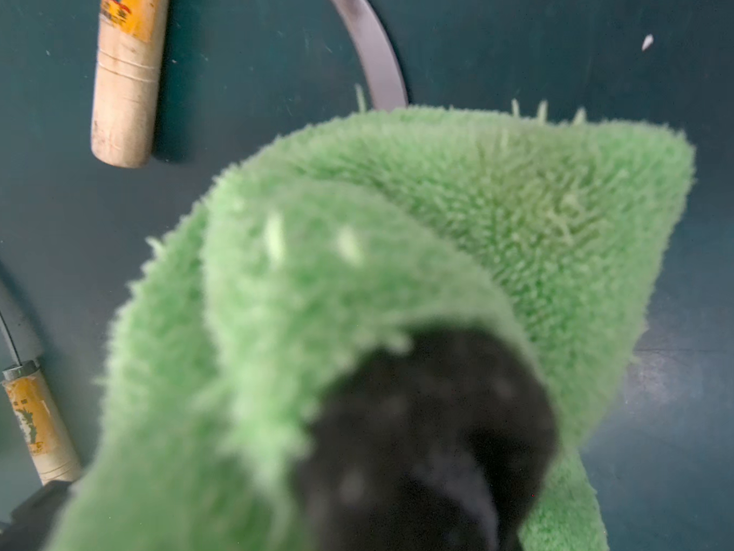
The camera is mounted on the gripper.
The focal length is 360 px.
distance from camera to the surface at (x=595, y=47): 0.12 metres
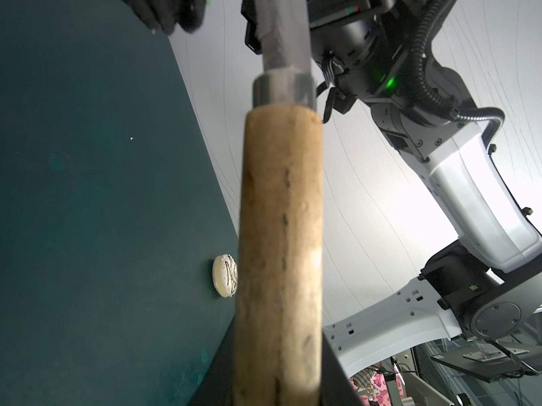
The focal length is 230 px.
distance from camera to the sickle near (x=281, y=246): 0.05 metres
